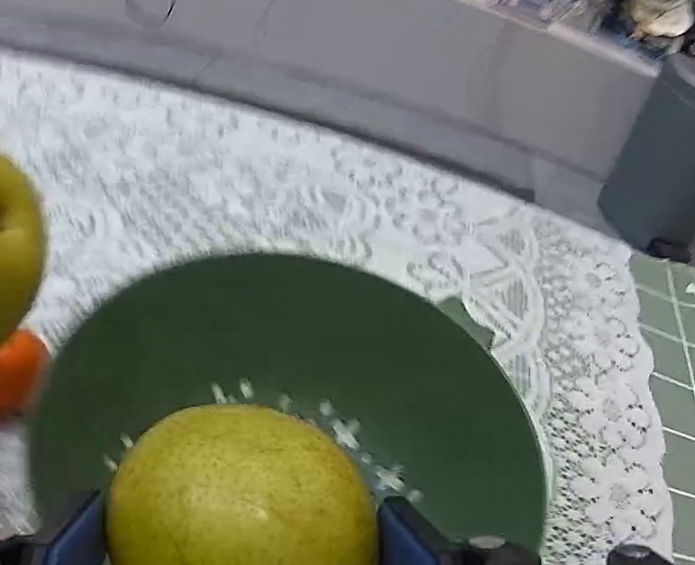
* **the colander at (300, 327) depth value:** 0.319 m
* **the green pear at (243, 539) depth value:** 0.115 m
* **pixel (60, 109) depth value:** 0.513 m
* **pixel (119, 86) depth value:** 0.559 m
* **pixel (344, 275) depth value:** 0.310 m
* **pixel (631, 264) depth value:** 0.545 m
